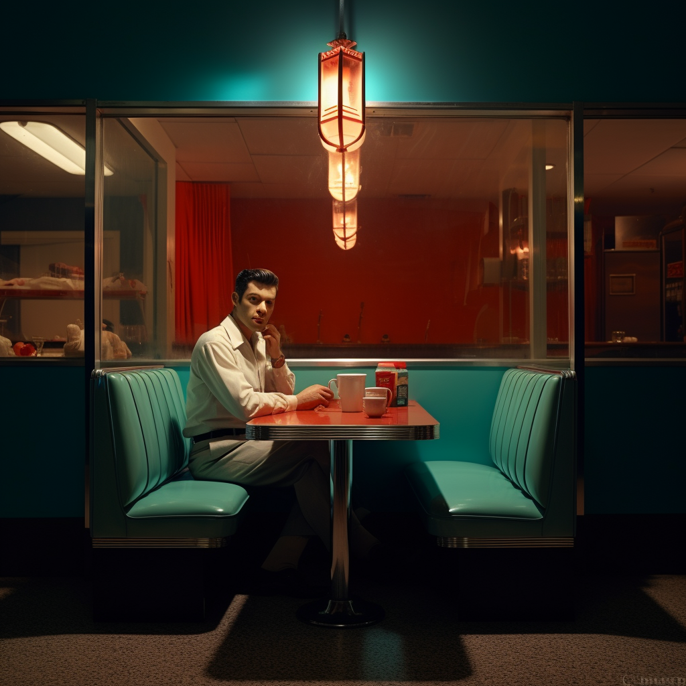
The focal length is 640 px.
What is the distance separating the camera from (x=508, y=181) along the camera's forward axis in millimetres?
3352

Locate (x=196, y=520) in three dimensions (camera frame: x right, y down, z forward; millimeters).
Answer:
(-537, 653, 2340)

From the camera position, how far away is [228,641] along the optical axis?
7.39 feet

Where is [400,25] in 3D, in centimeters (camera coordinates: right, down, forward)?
(28, -155, 311)

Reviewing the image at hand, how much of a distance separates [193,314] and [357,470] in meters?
1.15

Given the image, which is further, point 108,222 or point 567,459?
point 108,222

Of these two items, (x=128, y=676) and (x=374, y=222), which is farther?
(x=374, y=222)

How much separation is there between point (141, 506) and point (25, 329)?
4.50ft

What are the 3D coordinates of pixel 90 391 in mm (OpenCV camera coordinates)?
(-994, 191, 2506)

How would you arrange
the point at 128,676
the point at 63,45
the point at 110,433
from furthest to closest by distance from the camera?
the point at 63,45, the point at 110,433, the point at 128,676

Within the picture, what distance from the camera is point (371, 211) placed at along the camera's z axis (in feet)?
10.9

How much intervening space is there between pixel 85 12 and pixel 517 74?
2.11m

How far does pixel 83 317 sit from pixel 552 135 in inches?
100

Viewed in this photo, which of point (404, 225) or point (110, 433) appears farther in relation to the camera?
point (404, 225)

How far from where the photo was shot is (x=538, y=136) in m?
3.29

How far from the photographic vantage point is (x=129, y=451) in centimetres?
238

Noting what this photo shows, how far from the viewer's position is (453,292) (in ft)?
10.9

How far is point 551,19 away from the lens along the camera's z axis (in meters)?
3.10

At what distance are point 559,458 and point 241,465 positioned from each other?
4.16 feet

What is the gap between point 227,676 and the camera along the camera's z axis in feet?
6.57

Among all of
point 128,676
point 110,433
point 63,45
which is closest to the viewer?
point 128,676

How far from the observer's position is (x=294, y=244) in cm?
330

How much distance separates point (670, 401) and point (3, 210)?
3.50 meters
